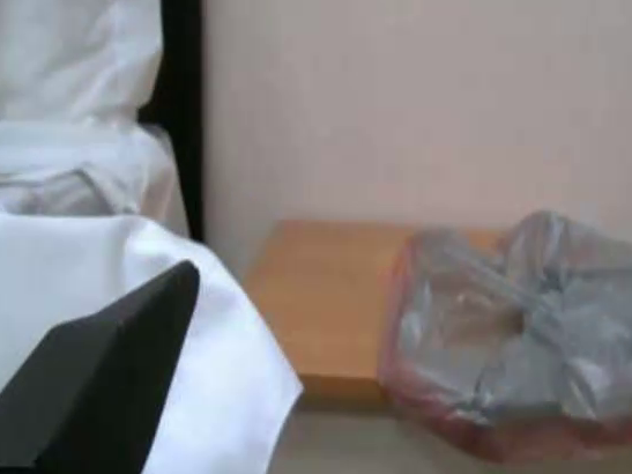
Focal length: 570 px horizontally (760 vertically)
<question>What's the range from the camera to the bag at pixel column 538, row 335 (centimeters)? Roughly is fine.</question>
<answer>About 38 centimeters.</answer>
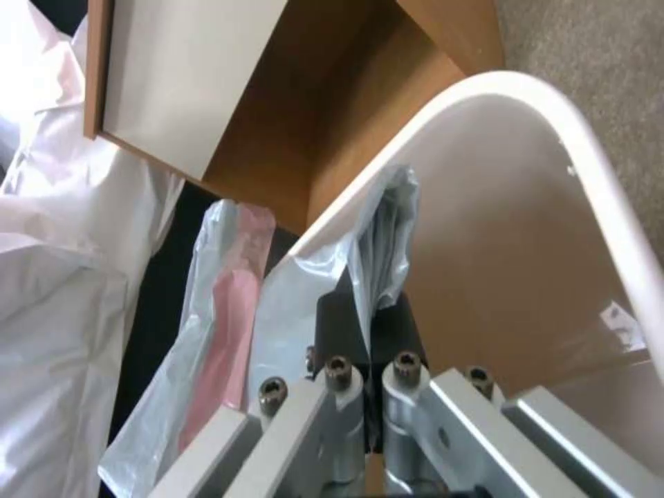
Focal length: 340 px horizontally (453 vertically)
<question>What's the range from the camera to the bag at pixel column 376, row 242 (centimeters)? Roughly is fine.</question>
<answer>About 12 centimeters.</answer>
